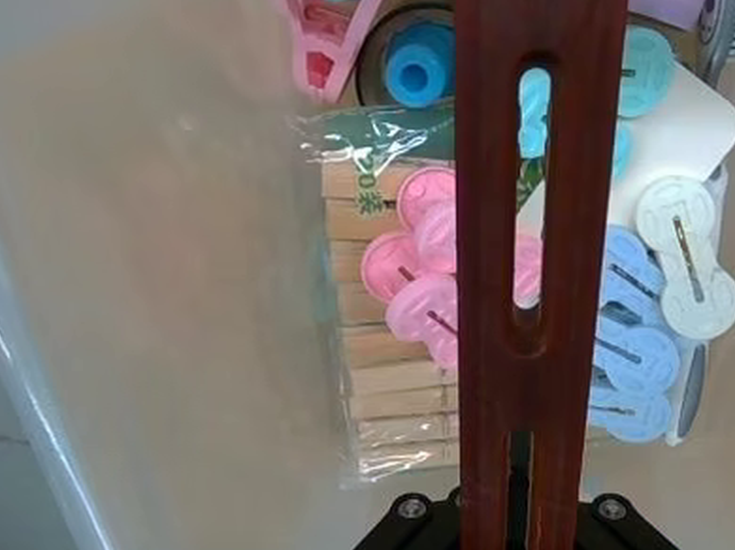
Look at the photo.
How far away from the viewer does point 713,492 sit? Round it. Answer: 0.35 m
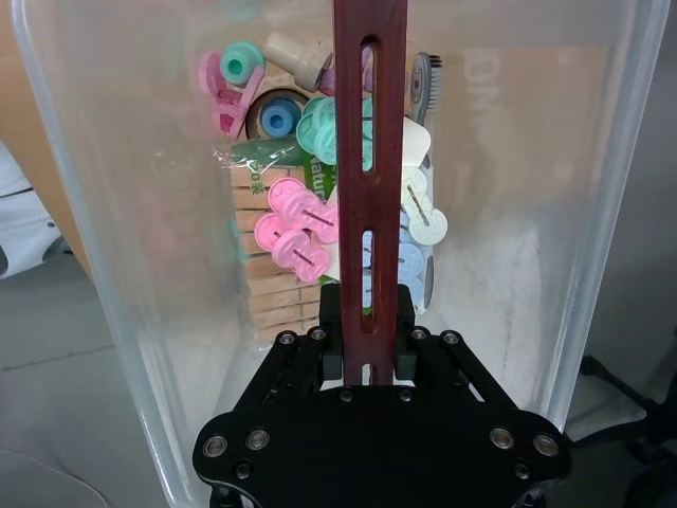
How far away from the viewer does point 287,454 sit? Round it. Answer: 0.11 m
